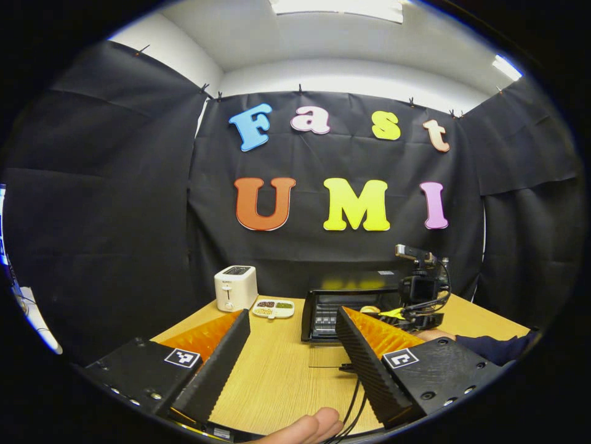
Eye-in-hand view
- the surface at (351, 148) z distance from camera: 92.3 cm
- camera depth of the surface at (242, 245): 89.4 cm
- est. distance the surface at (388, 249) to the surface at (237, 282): 68.6 cm
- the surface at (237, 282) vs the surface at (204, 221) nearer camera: the surface at (237, 282)
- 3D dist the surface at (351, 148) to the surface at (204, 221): 84.8 cm
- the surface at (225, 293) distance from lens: 56.6 cm
